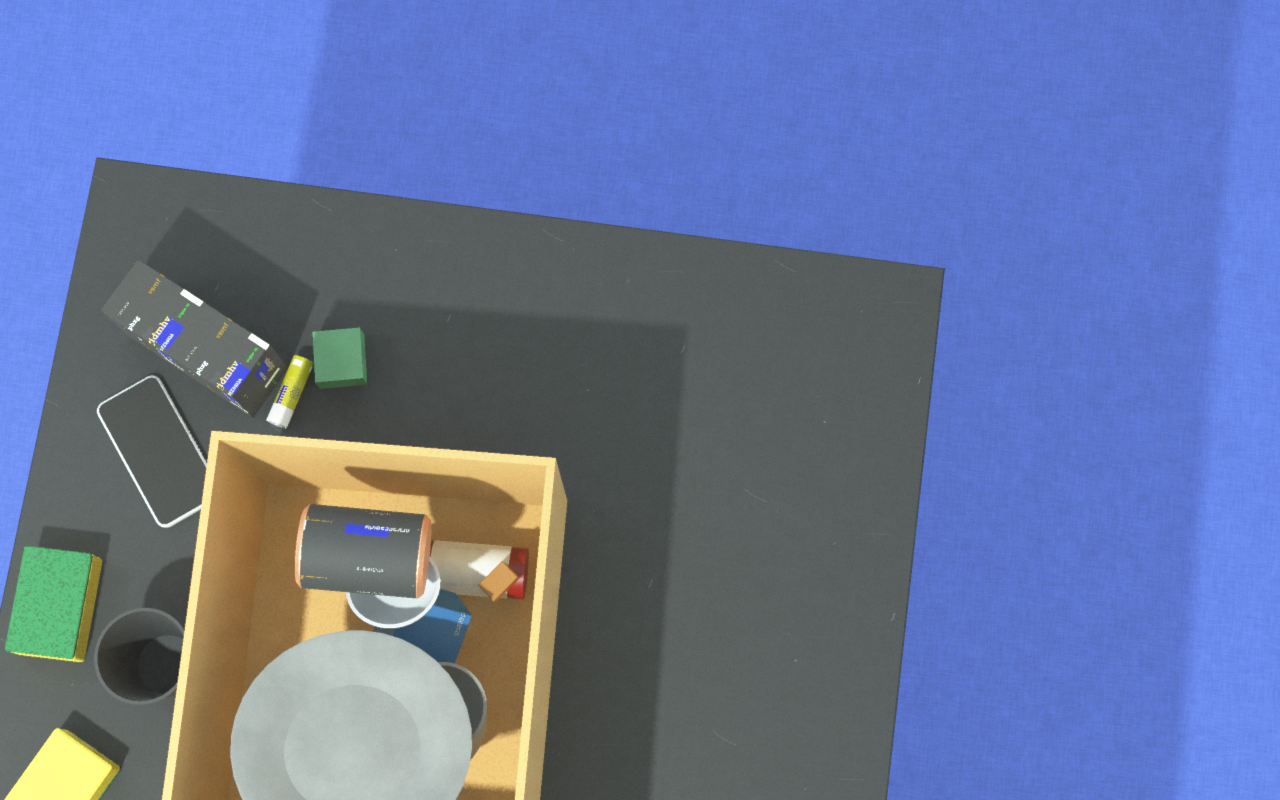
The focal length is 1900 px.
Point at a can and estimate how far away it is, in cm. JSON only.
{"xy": [363, 551], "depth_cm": 163.3}
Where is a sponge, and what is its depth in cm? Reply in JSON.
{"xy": [53, 604], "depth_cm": 180.3}
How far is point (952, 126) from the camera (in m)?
2.82
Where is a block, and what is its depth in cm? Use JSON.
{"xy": [499, 581], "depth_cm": 177.6}
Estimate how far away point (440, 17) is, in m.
2.87
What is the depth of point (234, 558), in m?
1.75
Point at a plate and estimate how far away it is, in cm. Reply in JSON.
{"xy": [351, 724], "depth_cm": 165.4}
